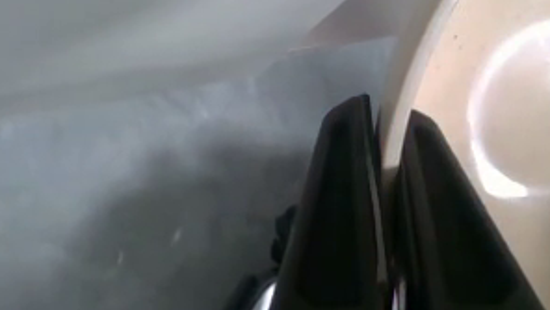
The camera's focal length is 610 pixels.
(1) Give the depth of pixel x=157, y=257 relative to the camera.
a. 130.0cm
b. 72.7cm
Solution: b
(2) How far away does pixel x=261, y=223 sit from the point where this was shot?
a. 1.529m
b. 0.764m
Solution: b
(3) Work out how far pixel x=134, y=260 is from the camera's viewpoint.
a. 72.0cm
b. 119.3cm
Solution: a
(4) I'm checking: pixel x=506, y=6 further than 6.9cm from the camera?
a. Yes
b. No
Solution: a
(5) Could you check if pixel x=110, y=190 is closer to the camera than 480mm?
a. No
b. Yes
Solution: a
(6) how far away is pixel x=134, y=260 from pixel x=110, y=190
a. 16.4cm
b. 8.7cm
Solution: b
